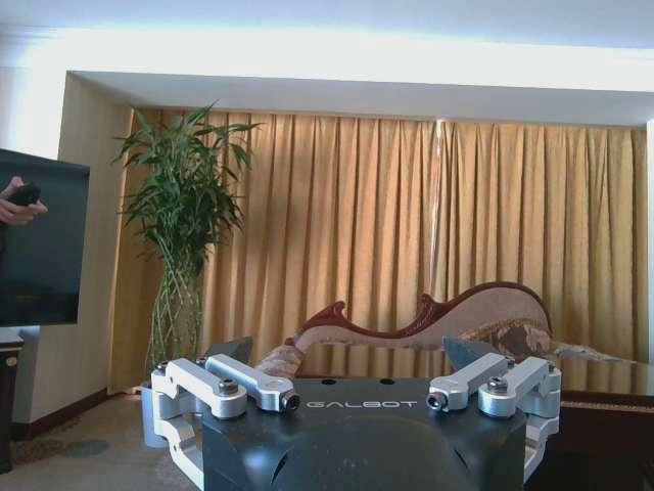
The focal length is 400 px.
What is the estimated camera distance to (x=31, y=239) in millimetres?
2207

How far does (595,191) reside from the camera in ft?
10.600

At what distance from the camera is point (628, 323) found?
310.2 centimetres

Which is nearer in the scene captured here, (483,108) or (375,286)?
(483,108)

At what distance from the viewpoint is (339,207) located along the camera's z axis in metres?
3.250

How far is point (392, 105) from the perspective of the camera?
2876mm

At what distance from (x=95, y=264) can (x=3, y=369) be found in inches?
41.94

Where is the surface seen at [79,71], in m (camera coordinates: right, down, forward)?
(-1.605, -1.155, 2.564)

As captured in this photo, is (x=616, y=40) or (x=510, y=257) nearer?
(x=616, y=40)

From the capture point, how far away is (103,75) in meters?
2.613

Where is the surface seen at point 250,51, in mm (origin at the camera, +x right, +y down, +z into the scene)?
(-487, -1244, 2503)

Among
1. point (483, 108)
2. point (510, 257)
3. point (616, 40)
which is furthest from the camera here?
point (510, 257)

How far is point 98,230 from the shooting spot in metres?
2.987

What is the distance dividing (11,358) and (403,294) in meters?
2.492

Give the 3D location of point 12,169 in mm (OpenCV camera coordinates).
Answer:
(-1645, -424, 2076)

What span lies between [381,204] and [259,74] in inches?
53.28

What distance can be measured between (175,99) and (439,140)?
6.789ft

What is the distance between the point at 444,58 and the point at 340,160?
111.1 cm

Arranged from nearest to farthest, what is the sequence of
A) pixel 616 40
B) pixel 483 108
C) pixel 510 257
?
pixel 616 40 < pixel 483 108 < pixel 510 257

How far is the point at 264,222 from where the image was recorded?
3258 millimetres

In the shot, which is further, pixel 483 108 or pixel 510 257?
pixel 510 257

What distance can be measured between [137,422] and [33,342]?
0.839m

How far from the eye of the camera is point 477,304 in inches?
102.44
